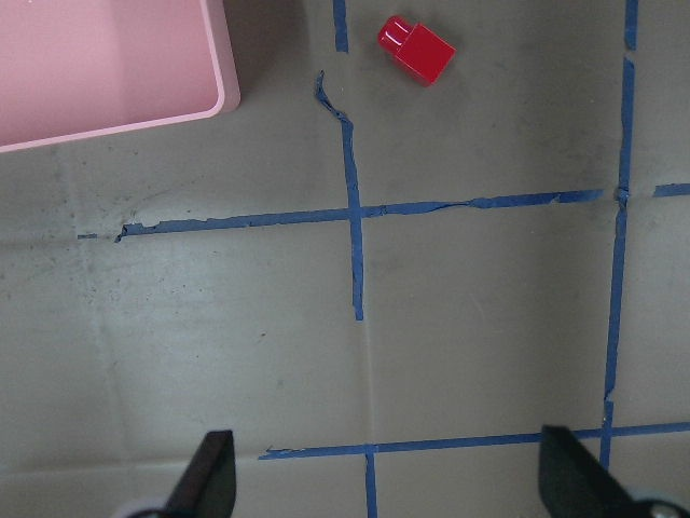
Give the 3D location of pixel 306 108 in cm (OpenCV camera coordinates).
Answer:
(-3.4, -12.8, 42.5)

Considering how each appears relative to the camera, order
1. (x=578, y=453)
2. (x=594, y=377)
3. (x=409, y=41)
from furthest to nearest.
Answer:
(x=594, y=377)
(x=409, y=41)
(x=578, y=453)

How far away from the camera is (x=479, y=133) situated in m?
0.430

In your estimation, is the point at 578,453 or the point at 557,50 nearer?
the point at 578,453

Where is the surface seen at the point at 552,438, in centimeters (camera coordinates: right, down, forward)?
(5.6, 4.9, 13.6)

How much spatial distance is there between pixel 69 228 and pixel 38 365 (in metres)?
0.142

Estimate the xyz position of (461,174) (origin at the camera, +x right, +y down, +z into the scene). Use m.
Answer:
(0.100, -0.074, 0.439)

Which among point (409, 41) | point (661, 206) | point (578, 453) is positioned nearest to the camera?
point (578, 453)

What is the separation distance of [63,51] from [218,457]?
411 millimetres

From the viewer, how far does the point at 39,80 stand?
416 millimetres

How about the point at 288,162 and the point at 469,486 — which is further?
the point at 469,486

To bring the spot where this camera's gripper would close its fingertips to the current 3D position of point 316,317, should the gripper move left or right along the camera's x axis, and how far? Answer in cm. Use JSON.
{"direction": "left", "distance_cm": 4.1}

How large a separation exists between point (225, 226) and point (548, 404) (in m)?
0.354

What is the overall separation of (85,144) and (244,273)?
0.175 metres

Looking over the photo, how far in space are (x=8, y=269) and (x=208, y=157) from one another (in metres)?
0.216

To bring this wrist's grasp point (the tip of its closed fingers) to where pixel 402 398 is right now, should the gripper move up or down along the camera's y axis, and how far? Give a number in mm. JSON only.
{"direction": "down", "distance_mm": 79}

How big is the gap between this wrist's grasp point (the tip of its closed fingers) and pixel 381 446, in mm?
368

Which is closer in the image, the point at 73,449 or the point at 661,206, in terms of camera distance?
the point at 661,206

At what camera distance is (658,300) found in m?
0.467

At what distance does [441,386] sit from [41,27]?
0.470 meters

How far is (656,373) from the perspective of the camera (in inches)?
19.09

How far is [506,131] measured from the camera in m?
0.430

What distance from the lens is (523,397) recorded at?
0.491 meters

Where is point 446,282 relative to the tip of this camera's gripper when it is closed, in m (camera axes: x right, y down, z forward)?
(0.080, -0.036, 0.302)

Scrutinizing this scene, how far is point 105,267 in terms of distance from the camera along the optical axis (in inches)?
18.04

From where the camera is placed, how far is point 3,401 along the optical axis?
0.491m

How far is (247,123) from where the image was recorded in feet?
1.404
